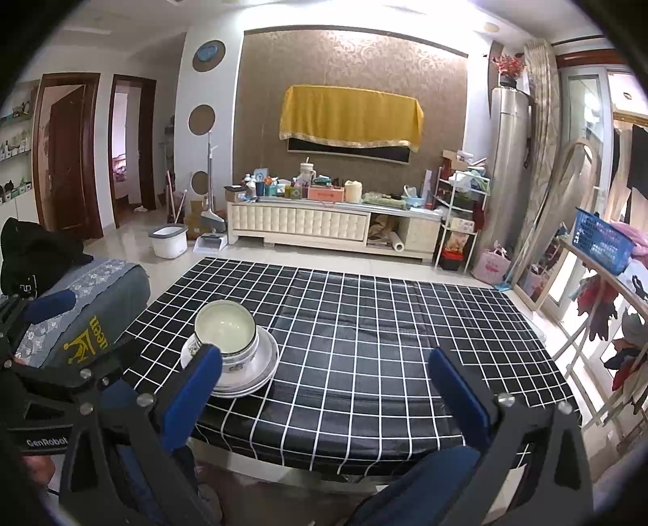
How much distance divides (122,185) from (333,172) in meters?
3.748

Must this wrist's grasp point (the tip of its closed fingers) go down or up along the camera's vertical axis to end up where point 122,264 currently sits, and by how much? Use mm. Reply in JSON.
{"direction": "up", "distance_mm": 79}

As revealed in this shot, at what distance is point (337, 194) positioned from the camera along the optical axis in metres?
1.775

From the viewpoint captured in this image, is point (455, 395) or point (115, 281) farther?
point (115, 281)

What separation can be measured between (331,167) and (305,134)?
14.55 inches

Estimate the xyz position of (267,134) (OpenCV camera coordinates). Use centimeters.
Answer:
(-49.9, -123.8, 188.9)

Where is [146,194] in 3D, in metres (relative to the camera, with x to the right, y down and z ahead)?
(-2.707, -1.230, 2.911)

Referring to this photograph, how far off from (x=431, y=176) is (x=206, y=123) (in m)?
2.137

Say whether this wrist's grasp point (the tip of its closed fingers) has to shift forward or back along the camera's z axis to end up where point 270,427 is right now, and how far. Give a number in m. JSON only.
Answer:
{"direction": "forward", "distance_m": 0.201}

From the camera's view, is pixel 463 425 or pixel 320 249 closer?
pixel 463 425

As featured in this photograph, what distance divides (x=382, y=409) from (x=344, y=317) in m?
0.266

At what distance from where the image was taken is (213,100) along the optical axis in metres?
1.715

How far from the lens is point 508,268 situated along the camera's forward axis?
1.715 metres

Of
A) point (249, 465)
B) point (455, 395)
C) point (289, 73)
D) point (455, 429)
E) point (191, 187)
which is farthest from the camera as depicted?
point (191, 187)

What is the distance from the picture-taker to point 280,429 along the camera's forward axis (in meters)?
0.332

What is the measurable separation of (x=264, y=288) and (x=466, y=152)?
2.148 m

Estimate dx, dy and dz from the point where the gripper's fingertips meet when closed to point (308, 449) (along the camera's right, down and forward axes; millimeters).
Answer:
(-25, 228, 177)

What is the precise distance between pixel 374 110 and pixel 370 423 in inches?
82.58

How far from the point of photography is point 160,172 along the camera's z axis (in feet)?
9.459

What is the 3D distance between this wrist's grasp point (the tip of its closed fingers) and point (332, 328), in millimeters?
449

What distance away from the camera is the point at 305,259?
1853 millimetres

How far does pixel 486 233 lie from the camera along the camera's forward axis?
5.688 ft

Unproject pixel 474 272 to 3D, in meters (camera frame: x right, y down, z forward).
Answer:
(1.272, -0.015, 1.829)

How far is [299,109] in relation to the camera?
1706 millimetres

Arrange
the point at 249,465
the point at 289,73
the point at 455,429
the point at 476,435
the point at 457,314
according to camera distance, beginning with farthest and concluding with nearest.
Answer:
1. the point at 289,73
2. the point at 457,314
3. the point at 249,465
4. the point at 455,429
5. the point at 476,435

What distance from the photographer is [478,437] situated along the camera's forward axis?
64 millimetres

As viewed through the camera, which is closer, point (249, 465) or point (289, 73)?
point (249, 465)
